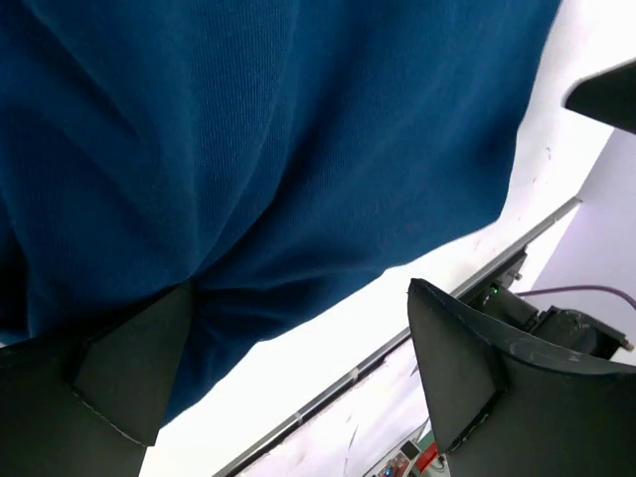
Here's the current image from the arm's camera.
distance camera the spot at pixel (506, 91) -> Roughly 0.176 m
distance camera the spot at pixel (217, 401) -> Roughly 0.224 m
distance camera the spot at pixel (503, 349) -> Roughly 0.079 m
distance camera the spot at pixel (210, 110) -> Roughly 0.094 m
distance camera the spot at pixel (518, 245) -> Roughly 0.499 m
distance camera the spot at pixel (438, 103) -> Roughly 0.150 m
